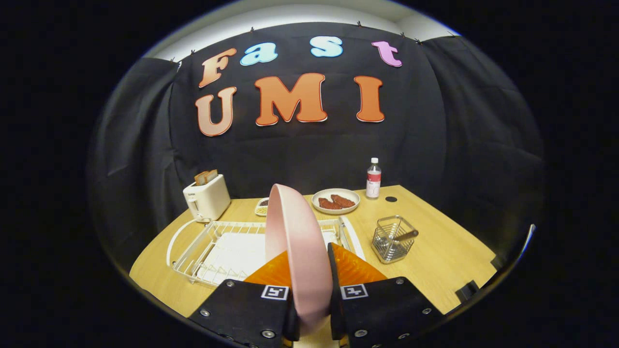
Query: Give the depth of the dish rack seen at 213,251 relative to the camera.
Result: about 34.0 cm
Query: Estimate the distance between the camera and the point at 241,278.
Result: about 25.5 cm
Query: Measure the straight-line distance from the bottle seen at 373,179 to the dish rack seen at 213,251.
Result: about 64.5 cm
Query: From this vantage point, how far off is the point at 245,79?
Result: about 62.2 cm
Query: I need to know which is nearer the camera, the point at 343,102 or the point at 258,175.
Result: the point at 343,102
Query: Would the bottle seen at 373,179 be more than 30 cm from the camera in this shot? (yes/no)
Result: yes
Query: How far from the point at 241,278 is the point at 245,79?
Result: about 95.3 cm
